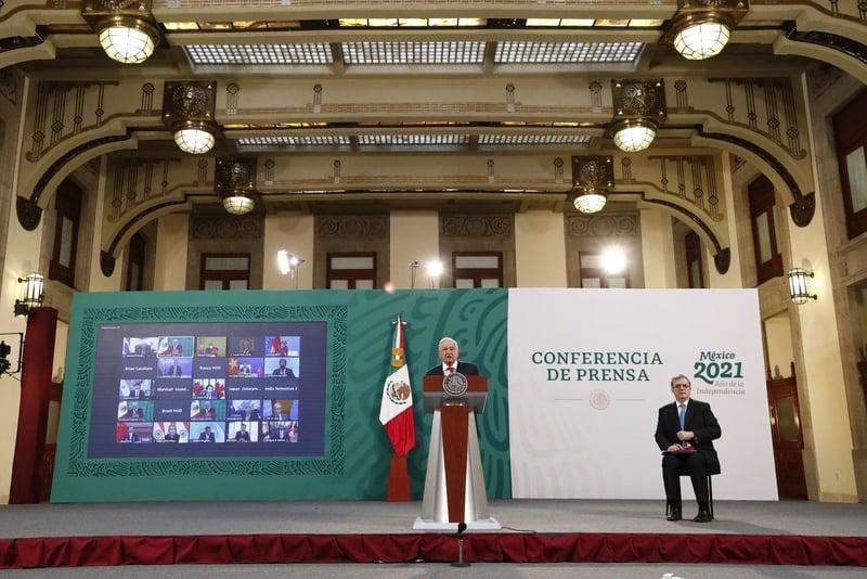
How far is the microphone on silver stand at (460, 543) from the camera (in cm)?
404.5
